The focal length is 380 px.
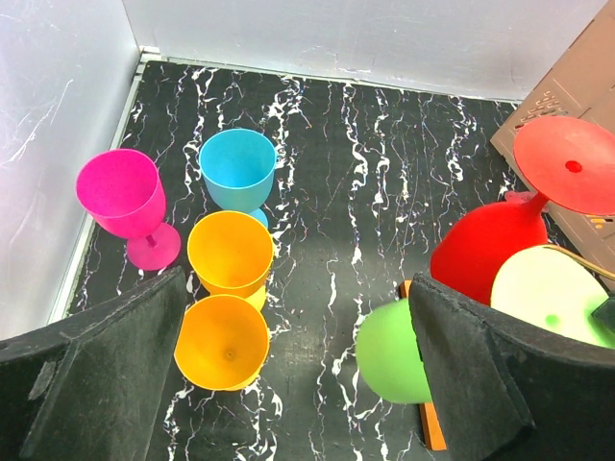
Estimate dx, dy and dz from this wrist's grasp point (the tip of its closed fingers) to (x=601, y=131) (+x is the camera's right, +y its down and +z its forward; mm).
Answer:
(192, -84, 87)

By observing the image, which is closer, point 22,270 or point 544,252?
point 544,252

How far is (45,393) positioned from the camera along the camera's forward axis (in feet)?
0.223

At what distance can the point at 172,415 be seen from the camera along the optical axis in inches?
17.45

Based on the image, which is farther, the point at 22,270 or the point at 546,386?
the point at 22,270

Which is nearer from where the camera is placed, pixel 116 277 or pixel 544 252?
pixel 544 252

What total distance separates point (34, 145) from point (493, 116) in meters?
0.749

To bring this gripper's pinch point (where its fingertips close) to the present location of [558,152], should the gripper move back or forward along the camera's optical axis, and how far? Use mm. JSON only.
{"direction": "forward", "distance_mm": 79}

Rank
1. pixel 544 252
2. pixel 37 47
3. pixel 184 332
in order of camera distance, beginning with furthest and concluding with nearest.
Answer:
pixel 37 47 → pixel 184 332 → pixel 544 252

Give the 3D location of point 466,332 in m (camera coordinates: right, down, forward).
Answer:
(0.043, 0.026, 0.096)

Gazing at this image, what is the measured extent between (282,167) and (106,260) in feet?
0.965

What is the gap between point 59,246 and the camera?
51.9 centimetres

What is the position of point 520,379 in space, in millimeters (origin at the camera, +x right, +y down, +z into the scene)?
(43, 29, 73)

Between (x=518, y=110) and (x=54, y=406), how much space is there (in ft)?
2.355

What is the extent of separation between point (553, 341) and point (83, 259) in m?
0.558

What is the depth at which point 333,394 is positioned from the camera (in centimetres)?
47.2

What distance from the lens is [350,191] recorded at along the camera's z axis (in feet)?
1.989

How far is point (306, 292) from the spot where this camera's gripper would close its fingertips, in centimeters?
38.2

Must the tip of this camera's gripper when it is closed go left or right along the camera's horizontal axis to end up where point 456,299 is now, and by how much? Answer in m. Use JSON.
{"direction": "right", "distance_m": 0.048}

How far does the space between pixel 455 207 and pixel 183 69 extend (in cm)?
53.7

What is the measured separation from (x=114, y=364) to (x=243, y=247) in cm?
33.3

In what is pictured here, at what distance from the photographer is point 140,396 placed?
0.108 m

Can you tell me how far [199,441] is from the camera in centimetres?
43.5

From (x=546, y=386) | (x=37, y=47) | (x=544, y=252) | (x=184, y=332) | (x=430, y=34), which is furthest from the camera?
(x=430, y=34)

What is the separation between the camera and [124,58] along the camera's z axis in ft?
2.153

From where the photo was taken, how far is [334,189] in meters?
0.605

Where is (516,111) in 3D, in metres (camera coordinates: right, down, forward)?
(0.358, -0.201, 0.617)
